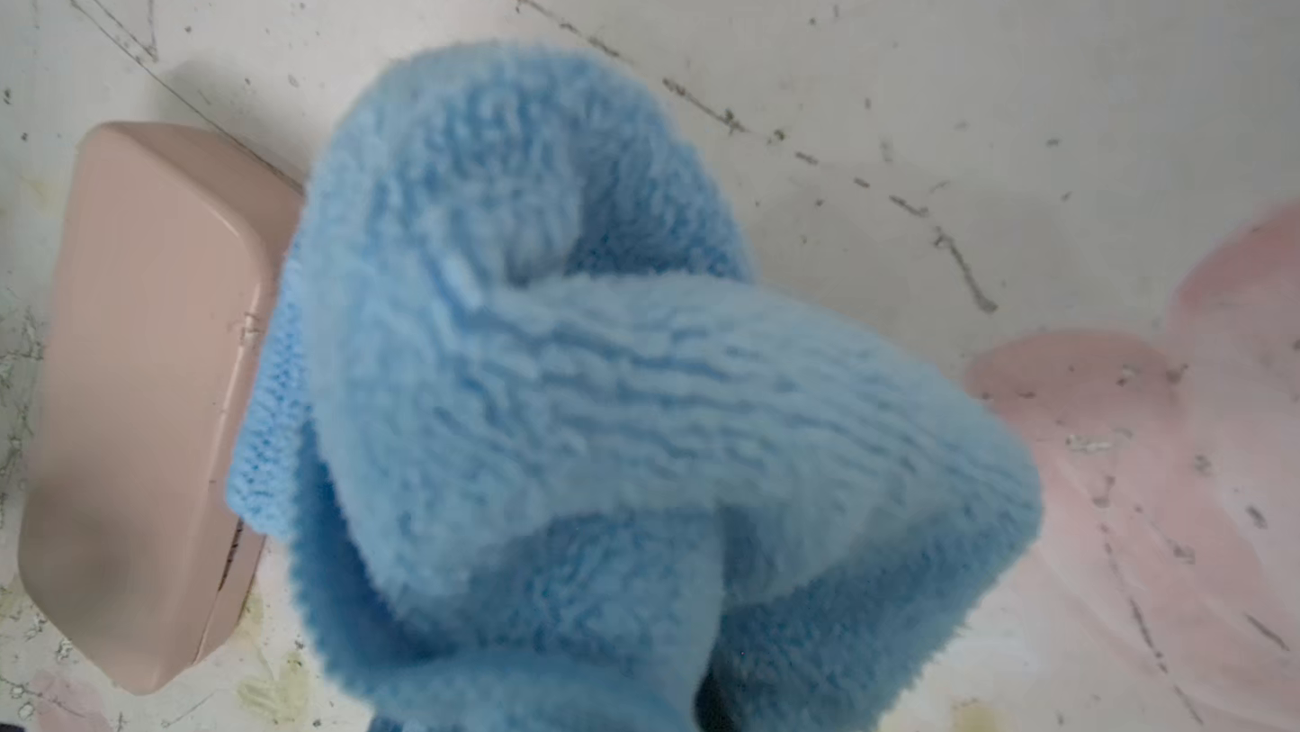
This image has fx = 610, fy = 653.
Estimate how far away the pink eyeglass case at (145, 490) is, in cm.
18.3
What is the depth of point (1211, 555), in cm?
11.8
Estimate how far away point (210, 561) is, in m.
0.183
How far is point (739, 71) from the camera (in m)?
0.130
